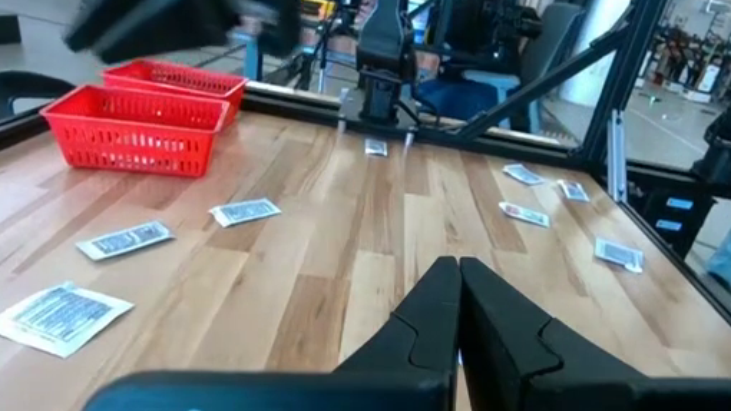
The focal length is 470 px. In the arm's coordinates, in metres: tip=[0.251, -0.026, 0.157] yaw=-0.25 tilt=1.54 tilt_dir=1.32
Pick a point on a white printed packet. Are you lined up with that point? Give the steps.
White printed packet: at (56, 320)
Where the gripper would land, going straight down: below the picture
Error right in the picture ~ -0.215 m
Error up in the picture ~ 0.146 m
Picture right, in the arm's axes = (cos(yaw), sin(yaw)) = (cos(-0.25), sin(-0.25)) = (0.969, -0.247)
Picture up, in the arm's axes = (-sin(yaw), cos(yaw)) = (0.247, 0.969)
Move = error right * picture right + error up * picture up = -0.215 * (0.969, -0.247) + 0.146 * (0.247, 0.969) = (-0.172, 0.195) m
New position = tip + move = (0.251, -0.026) + (-0.172, 0.195) = (0.079, 0.169) m
Distance to move = sqrt((-0.172)**2 + 0.195**2) = 0.260 m
Lined up (within 0.02 m)? 0.260 >= 0.02, so no
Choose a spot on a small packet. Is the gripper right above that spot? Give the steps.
Small packet: at (126, 241)
Where the gripper would land, going straight down: below the picture
Error right in the picture ~ -0.226 m
Error up in the picture ~ 0.241 m
Picture right, in the arm's axes = (cos(yaw), sin(yaw)) = (cos(-0.25), sin(-0.25)) = (0.969, -0.247)
Picture up, in the arm's axes = (-sin(yaw), cos(yaw)) = (0.247, 0.969)
Move = error right * picture right + error up * picture up = -0.226 * (0.969, -0.247) + 0.241 * (0.247, 0.969) = (-0.159, 0.289) m
New position = tip + move = (0.251, -0.026) + (-0.159, 0.289) = (0.092, 0.263) m
Distance to move = sqrt((-0.159)**2 + 0.289**2) = 0.330 m
Lined up (within 0.02 m)? 0.330 >= 0.02, so no
